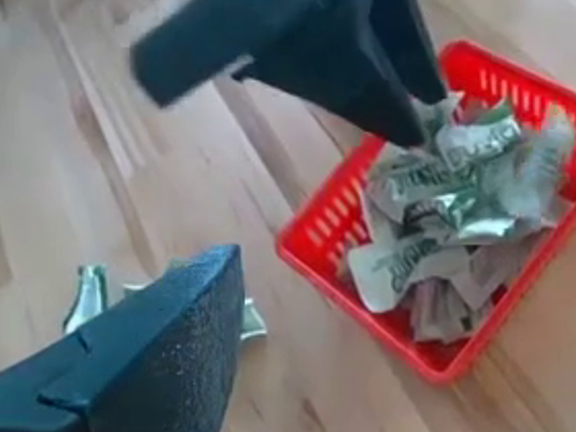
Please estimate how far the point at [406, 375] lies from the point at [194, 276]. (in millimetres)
approx. 270 millimetres
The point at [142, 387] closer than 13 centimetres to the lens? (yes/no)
yes
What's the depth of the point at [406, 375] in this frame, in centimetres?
approx. 34.6 centimetres
